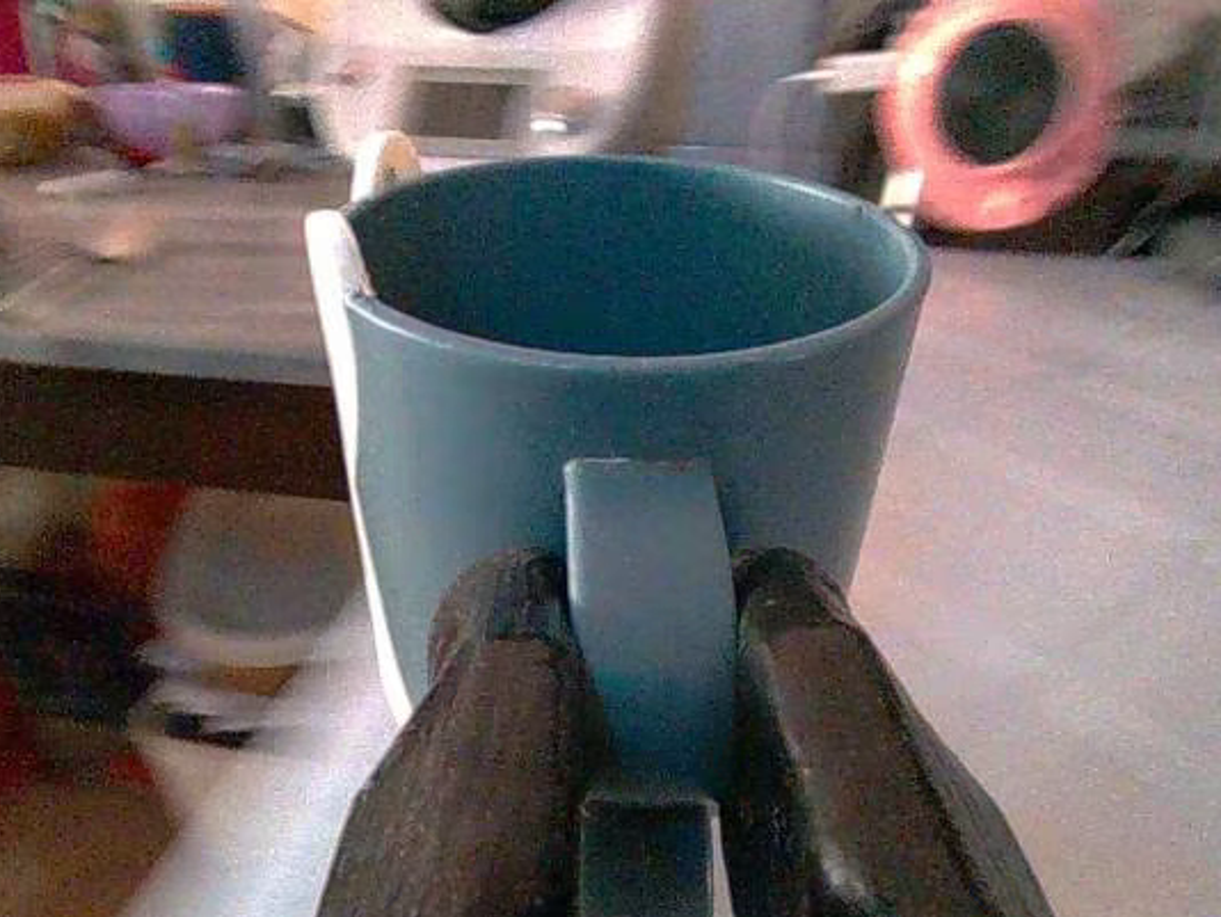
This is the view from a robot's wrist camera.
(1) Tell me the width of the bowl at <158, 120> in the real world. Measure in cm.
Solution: Around 6.6 centimeters.
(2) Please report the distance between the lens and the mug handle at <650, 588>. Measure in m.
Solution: Around 0.079 meters.
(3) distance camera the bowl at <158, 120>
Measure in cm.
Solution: Around 84.7 centimeters.
